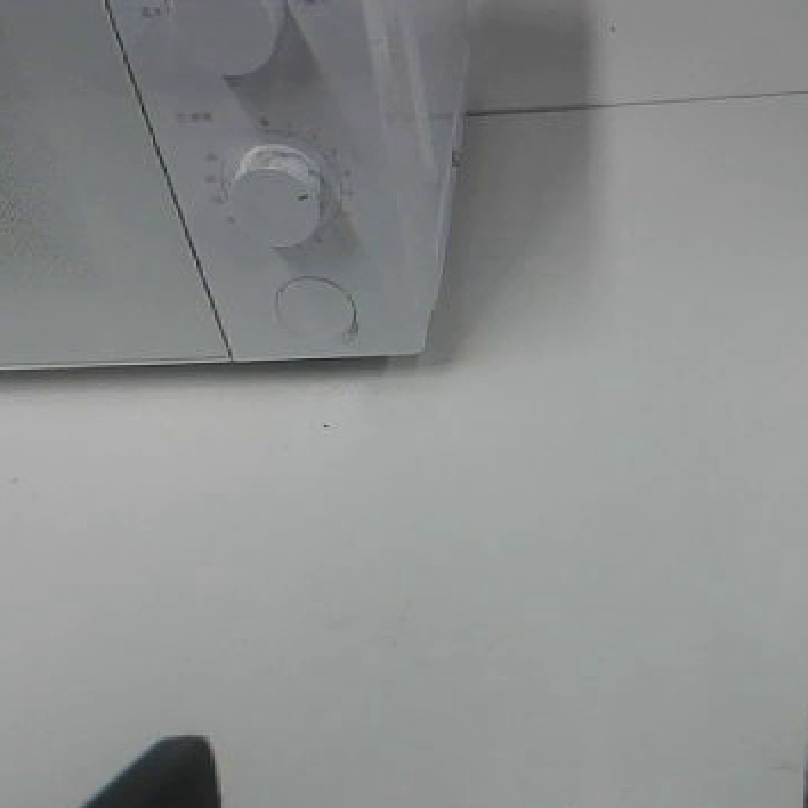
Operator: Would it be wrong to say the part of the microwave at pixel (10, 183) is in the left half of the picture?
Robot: No
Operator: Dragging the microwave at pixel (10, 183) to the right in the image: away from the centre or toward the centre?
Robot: Toward the centre
